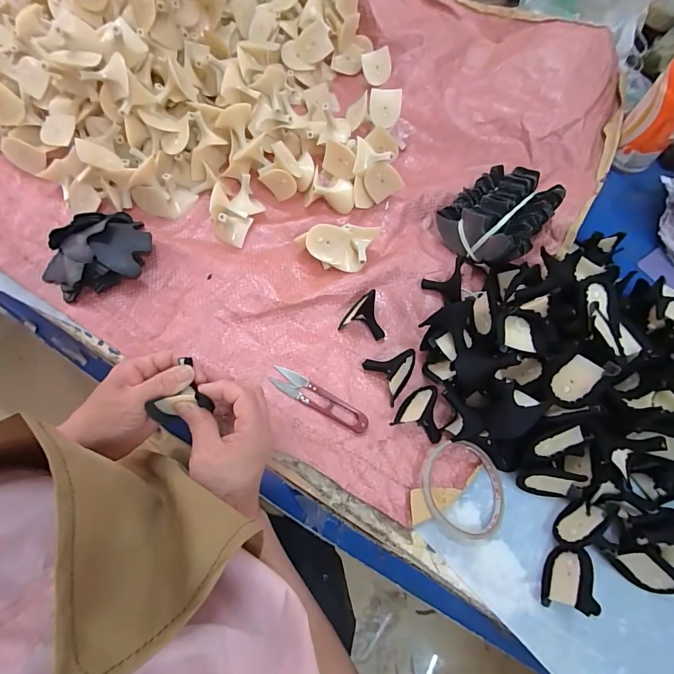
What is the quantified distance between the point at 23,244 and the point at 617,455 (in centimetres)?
69.8

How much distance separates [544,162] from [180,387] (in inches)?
22.31

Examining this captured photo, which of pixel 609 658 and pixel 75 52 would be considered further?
pixel 75 52

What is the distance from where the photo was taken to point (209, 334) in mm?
439

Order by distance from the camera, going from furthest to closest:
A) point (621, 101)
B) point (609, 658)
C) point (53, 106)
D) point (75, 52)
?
point (621, 101), point (53, 106), point (75, 52), point (609, 658)

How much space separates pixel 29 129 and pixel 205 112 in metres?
0.233

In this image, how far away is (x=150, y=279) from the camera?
1.531 ft

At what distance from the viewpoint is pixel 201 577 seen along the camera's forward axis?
8.79 inches

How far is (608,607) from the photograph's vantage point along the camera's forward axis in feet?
1.151

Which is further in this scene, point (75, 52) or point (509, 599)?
point (75, 52)

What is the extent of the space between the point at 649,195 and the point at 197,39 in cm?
65.9

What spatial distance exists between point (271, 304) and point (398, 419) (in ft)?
0.631

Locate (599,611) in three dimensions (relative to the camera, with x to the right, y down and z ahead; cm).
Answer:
(23.2, 24.3, 34.0)

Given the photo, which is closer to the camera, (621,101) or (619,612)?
(619,612)

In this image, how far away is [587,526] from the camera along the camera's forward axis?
0.354 meters

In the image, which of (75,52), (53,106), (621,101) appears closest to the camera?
(75,52)

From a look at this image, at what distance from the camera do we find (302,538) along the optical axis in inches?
18.14

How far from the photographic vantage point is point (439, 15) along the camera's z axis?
0.617 meters

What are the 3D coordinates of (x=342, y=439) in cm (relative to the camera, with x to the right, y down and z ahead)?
(0.6, 10.7, 40.2)

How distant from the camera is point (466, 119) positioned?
0.584m

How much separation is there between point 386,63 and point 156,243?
433 millimetres

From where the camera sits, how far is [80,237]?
44.3cm

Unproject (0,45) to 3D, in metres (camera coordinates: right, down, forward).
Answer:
(-0.483, -0.418, 0.552)
